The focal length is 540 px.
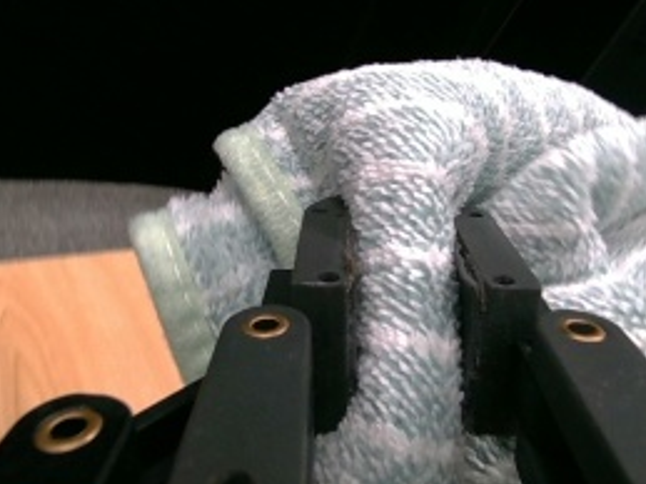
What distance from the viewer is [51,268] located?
40.9 cm

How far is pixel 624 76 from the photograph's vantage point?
124.6 cm

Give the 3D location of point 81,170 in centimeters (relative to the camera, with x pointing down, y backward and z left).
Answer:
(-15.0, -115.5, 50.6)

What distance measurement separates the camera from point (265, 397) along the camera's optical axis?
59 mm

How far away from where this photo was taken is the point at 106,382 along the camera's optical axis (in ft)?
1.155

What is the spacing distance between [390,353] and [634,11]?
1.323 meters

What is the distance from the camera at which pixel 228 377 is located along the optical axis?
6.2cm

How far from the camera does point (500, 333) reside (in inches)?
2.98

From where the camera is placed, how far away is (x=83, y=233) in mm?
1261

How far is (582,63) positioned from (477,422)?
4.359ft

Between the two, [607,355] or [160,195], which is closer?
[607,355]

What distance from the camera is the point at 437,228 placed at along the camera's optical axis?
0.291ft

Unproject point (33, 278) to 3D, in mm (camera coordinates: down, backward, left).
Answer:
(26, -397, 206)

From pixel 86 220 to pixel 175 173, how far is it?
0.225m

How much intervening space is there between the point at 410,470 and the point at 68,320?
1.171 ft

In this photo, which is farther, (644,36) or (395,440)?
(644,36)

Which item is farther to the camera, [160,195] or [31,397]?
[160,195]

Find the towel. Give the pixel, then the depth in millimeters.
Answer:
[407,275], 84 millimeters
